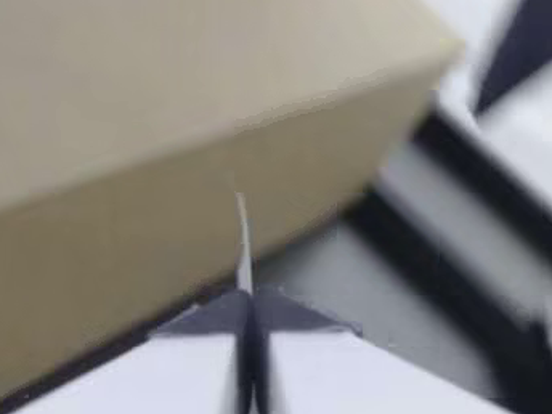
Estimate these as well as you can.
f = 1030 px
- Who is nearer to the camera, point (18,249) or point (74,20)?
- point (18,249)
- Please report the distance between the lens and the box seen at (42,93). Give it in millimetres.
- 302 millimetres
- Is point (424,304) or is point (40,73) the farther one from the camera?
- point (424,304)
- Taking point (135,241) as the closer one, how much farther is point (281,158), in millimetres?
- 68 millimetres
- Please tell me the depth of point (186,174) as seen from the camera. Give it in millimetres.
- 349 millimetres
